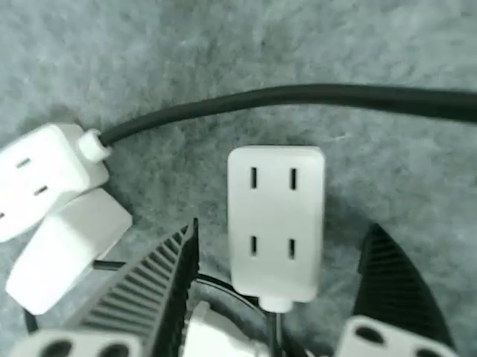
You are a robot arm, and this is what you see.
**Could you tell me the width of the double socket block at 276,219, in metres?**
0.031 m

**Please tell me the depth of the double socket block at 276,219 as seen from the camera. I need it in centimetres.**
10.6 cm

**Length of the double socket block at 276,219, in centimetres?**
5.7 cm

